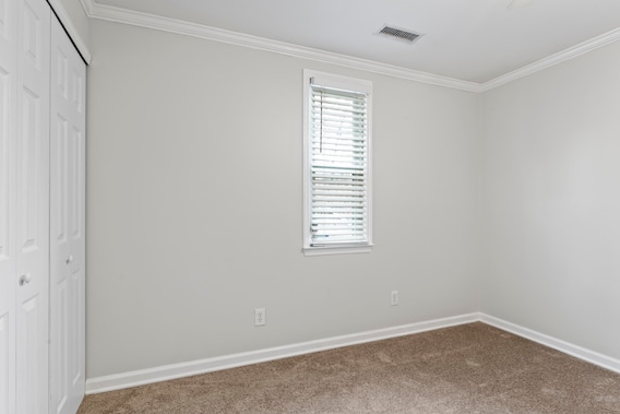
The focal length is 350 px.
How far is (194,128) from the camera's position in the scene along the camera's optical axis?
2681mm

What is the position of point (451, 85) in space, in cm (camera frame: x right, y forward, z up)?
(148, 374, 127)

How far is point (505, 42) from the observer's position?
2.91m

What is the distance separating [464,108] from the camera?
3.84 metres

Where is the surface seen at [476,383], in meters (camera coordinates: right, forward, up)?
(1.18, 2.47, -1.25)

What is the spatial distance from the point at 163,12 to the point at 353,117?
169 cm

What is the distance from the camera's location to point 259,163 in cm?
288

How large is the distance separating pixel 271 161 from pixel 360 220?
1005 mm

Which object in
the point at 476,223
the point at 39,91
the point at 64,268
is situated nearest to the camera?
the point at 39,91

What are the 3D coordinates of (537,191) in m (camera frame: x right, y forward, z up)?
(2.12, 3.29, 0.14)

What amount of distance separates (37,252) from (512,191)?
12.4ft

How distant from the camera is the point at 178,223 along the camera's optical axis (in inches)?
103

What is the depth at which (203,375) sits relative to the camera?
8.55 feet

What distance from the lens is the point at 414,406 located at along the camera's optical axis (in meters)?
2.18

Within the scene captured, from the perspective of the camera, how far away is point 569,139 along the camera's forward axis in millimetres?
3046

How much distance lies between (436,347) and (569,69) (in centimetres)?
267

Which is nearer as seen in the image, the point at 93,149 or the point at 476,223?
the point at 93,149

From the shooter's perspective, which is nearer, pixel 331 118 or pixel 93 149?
pixel 93 149

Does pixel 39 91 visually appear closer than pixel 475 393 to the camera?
Yes

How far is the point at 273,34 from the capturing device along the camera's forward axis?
2808 mm

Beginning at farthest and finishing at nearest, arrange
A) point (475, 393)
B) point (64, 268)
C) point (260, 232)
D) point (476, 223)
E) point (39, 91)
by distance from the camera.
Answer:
point (476, 223)
point (260, 232)
point (475, 393)
point (64, 268)
point (39, 91)

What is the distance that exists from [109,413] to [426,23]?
3.35 metres

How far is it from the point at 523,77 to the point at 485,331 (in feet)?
8.27
